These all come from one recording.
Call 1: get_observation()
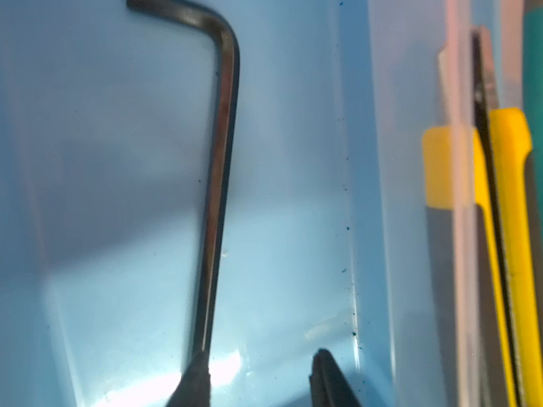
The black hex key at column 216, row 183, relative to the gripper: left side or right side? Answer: Relative to the gripper, the black hex key at column 216, row 183 is on the left.
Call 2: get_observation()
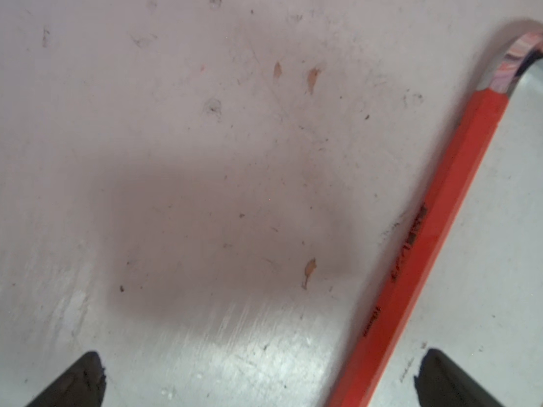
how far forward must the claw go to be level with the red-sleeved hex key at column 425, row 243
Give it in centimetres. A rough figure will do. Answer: Measured along the approach axis, the fingertips are short of the red-sleeved hex key at column 425, row 243 by 3 cm.
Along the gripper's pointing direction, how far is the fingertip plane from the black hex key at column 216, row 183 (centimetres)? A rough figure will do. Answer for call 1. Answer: The axial distance from the jaws to the black hex key at column 216, row 183 is 7 cm.
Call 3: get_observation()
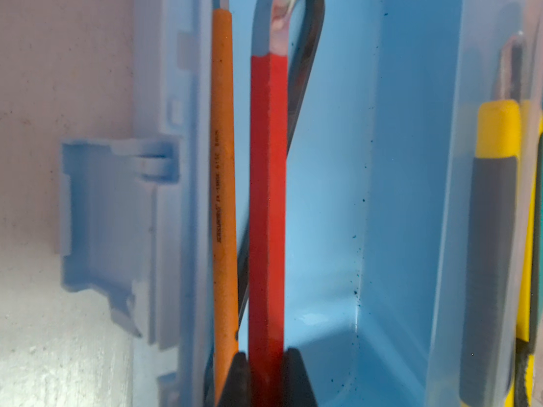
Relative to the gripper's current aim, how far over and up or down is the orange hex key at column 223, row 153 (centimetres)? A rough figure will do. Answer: Aiming the tool tip at the orange hex key at column 223, row 153 without moving forward requires 1 cm left and 4 cm up.
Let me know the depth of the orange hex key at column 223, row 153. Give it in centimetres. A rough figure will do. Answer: The scene depth at the orange hex key at column 223, row 153 is 14 cm.
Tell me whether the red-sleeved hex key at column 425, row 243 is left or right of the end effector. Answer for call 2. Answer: Relative to the gripper, the red-sleeved hex key at column 425, row 243 is on the right.
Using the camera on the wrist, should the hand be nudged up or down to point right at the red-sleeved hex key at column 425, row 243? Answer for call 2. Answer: For the jaws to point directly at the red-sleeved hex key at column 425, row 243, the camera frame direction is up.
